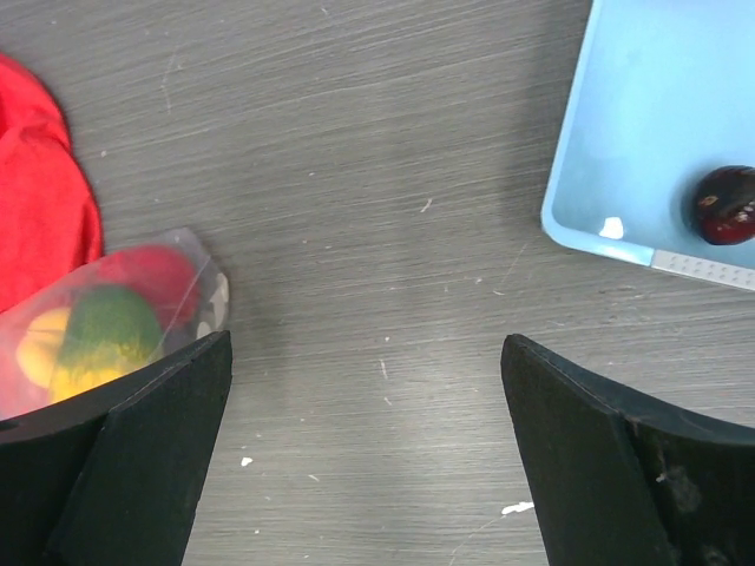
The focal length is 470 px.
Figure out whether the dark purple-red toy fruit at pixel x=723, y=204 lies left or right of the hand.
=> Right
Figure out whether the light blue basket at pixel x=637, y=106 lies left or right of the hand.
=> Right
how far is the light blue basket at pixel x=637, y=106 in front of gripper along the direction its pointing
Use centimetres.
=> Approx. 23.2 centimetres
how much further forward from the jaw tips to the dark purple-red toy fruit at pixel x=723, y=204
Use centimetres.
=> Approx. 14.2 centimetres
